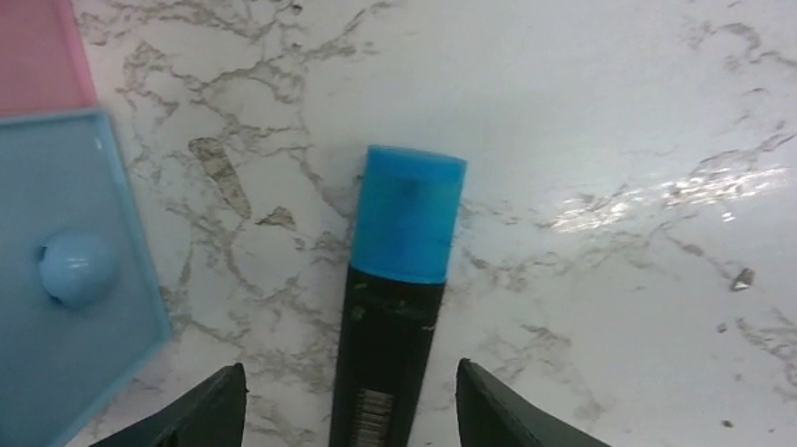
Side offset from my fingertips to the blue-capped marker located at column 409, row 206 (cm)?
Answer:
1.5 centimeters right
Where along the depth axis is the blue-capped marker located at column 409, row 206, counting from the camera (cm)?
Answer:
about 13.8 centimeters
